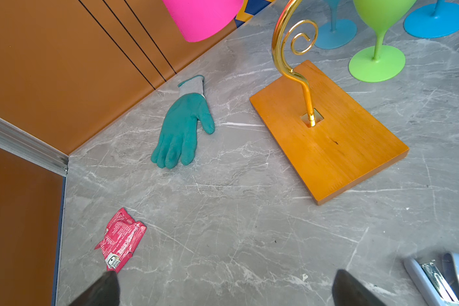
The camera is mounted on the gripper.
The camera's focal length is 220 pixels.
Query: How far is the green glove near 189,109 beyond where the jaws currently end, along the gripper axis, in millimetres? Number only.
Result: 385
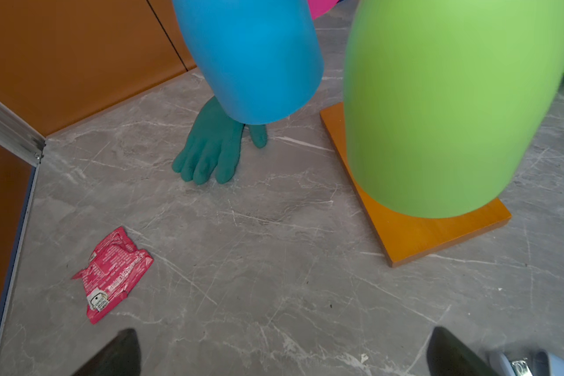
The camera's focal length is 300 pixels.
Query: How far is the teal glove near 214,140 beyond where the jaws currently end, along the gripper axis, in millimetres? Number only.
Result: 346
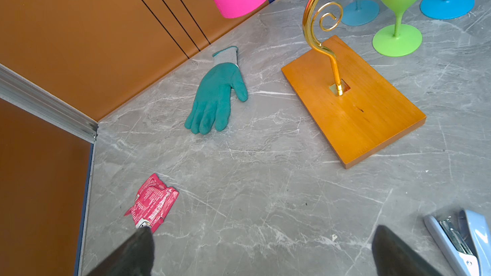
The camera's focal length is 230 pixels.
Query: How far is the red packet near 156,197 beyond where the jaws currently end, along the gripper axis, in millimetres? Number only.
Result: 228
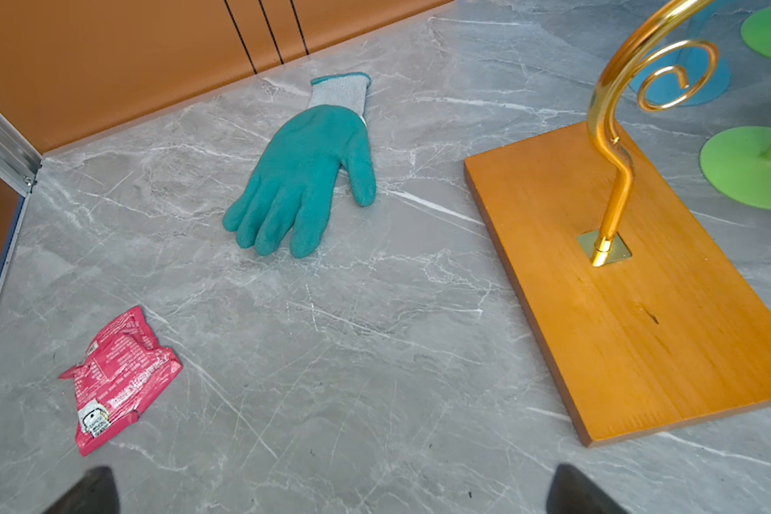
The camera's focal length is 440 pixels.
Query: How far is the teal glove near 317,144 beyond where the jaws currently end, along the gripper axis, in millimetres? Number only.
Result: 352
